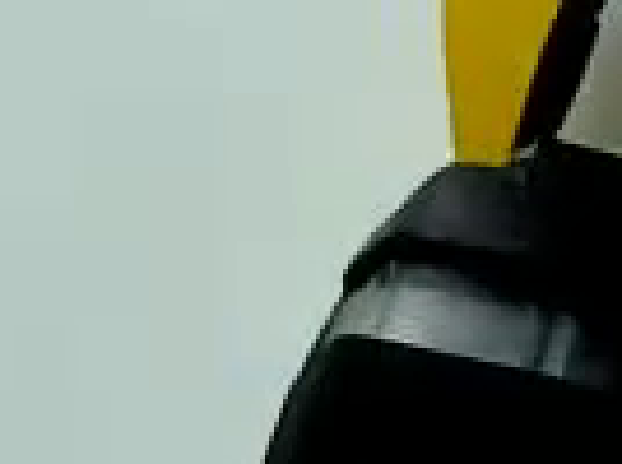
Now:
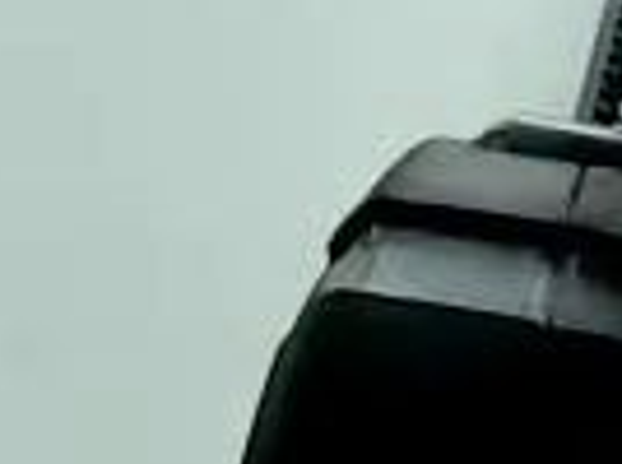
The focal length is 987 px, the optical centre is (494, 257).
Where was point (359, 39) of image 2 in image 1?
[367, 40]
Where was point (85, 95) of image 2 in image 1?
[92, 91]
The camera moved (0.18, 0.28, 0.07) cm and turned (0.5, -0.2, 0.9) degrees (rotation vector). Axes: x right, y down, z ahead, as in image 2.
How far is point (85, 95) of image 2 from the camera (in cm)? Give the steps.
Same point in image 1: (92, 91)
Lens distortion: too large to triangulate
Estimated depth ≈ 21.3 cm
